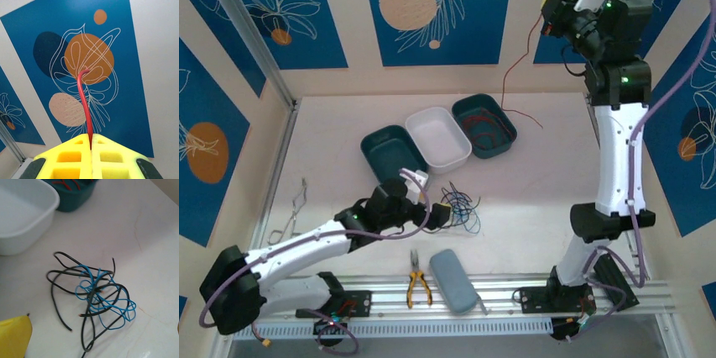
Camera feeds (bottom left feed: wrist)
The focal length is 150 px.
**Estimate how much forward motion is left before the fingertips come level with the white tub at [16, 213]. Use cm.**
About 24.8 cm.

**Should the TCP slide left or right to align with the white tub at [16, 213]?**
Left.

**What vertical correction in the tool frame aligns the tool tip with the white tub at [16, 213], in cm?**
Up 4.5 cm.

